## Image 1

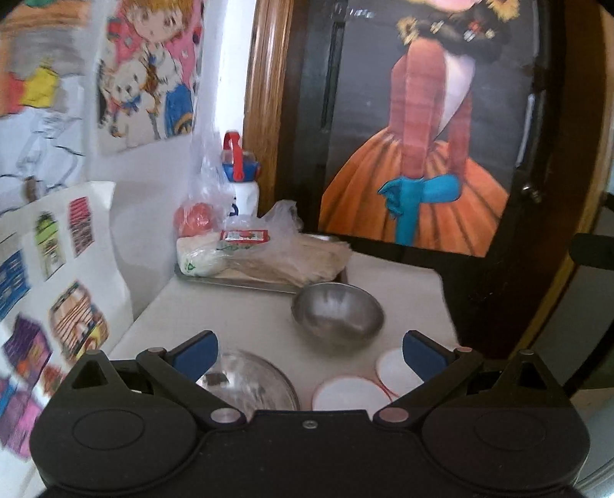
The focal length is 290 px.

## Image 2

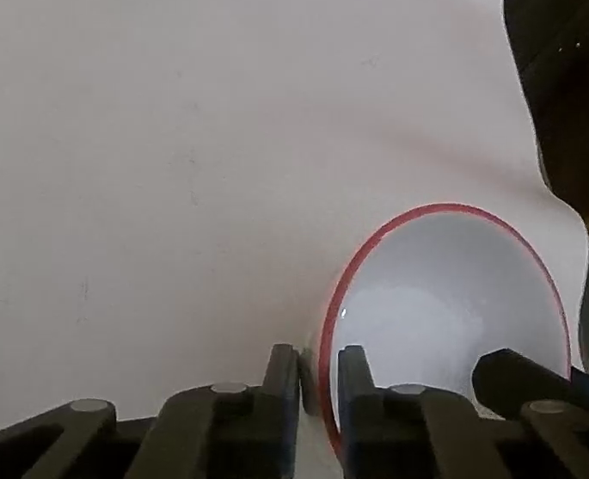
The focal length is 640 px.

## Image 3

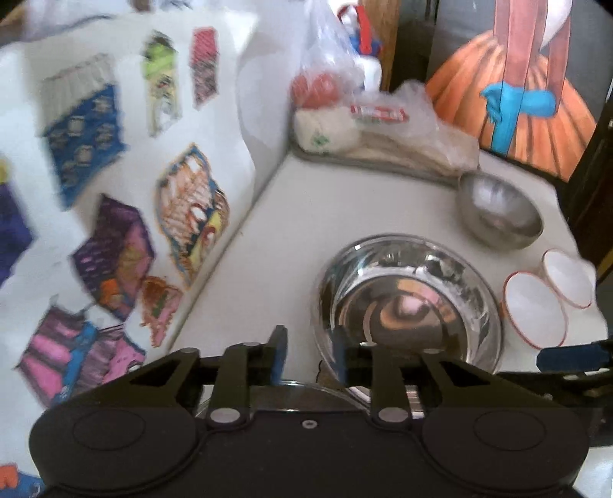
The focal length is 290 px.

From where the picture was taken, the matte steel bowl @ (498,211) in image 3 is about 312 mm away.
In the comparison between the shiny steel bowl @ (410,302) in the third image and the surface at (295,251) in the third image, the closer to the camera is the shiny steel bowl @ (410,302) in the third image.
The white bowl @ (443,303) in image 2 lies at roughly 188 mm from the camera.
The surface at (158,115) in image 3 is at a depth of 147 mm.
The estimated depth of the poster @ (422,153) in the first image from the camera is 753 mm.
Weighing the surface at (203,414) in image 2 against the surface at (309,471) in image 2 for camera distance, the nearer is the surface at (203,414) in image 2.
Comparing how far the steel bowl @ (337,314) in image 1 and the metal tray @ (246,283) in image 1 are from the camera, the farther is the metal tray.
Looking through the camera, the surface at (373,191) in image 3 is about 359 mm away.
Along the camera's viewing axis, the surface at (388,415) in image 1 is 58 mm out.
